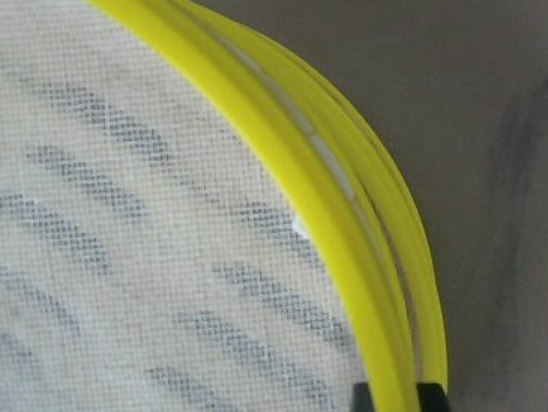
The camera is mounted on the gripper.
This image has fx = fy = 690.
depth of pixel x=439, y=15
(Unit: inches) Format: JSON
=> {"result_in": 9.3}
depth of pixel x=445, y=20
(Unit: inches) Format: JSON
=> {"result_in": 9.3}
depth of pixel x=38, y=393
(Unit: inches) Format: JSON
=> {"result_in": 6.5}
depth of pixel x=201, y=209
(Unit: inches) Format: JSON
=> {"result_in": 6.1}
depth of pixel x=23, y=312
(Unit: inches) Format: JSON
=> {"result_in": 6.4}
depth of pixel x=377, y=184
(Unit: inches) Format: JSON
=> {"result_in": 7.6}
